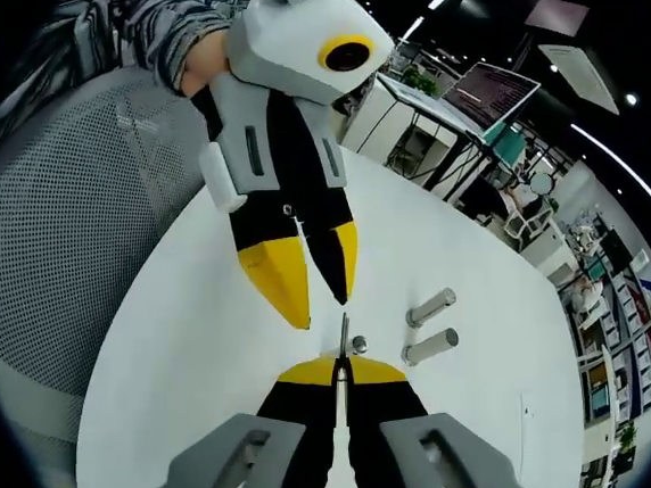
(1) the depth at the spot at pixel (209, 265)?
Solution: 21.4 centimeters.
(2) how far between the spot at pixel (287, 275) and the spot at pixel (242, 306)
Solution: 12.4 centimeters.
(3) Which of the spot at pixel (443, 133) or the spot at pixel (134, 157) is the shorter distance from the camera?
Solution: The spot at pixel (134, 157).
